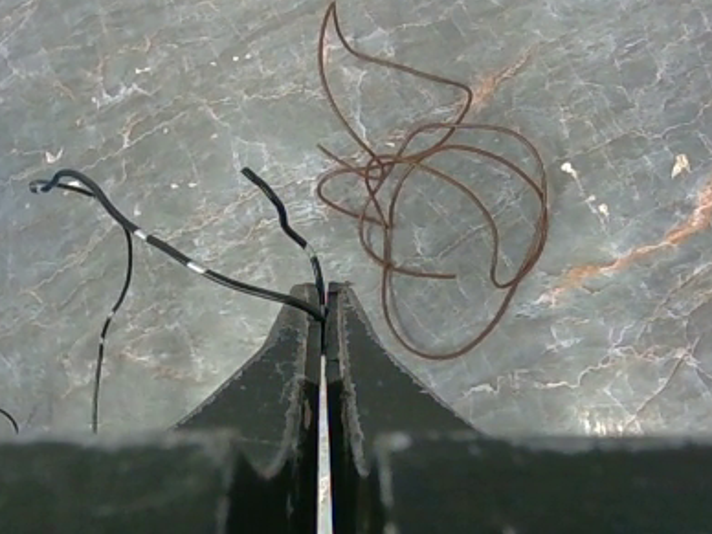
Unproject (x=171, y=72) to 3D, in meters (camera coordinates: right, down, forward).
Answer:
(-0.104, -0.109, 0.393)

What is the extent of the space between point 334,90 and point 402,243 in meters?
0.088

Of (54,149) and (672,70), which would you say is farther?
(54,149)

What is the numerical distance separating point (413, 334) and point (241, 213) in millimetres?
109

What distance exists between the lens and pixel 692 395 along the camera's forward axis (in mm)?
308

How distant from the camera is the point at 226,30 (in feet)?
1.271

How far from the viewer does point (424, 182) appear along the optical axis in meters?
0.348

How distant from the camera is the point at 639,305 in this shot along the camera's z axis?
0.318 meters

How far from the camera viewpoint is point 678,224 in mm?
318

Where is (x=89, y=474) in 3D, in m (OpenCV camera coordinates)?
(-0.013, 0.010, 0.034)

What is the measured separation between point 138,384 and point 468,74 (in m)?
0.230

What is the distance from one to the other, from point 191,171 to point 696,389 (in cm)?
26.3

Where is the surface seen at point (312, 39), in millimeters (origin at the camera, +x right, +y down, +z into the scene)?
(-23, -121, 374)

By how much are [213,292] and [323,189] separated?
7.7 centimetres

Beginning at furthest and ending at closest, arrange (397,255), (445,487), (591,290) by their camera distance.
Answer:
(397,255)
(591,290)
(445,487)

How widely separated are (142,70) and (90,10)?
5.7 centimetres

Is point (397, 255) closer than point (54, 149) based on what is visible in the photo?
Yes

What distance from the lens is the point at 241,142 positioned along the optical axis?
37.6 cm

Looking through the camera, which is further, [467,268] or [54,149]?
[54,149]

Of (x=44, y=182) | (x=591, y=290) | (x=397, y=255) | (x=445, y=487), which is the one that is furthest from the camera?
(x=44, y=182)

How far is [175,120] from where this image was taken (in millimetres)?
388

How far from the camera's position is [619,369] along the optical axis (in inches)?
12.46

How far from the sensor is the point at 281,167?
14.49 inches
